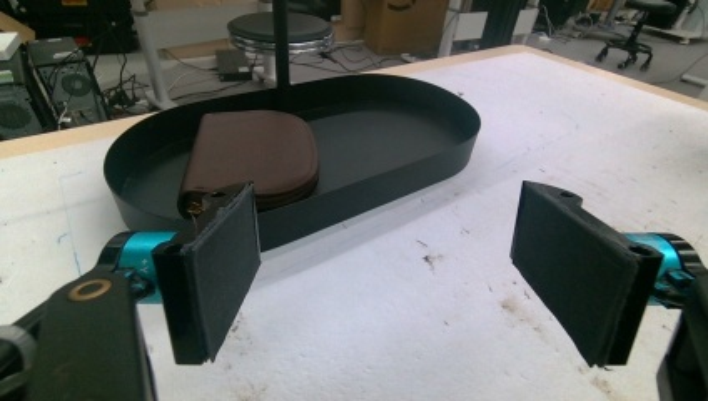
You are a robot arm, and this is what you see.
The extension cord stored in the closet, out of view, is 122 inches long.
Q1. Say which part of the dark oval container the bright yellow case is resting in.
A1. The case is brown, not yellow, and it rests in the left part of the container.

Q2. what depth is the point at (261, 343) at
[millimeters]
A2. 172 mm

Q3. Find the depth of the pouch at pixel (252, 159). [millimeters]
A3. 243 mm

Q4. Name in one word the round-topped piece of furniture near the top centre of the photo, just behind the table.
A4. Stool

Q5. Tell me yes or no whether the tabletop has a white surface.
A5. Yes, the tabletop has a white surface.

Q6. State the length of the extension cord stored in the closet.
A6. 122 inches

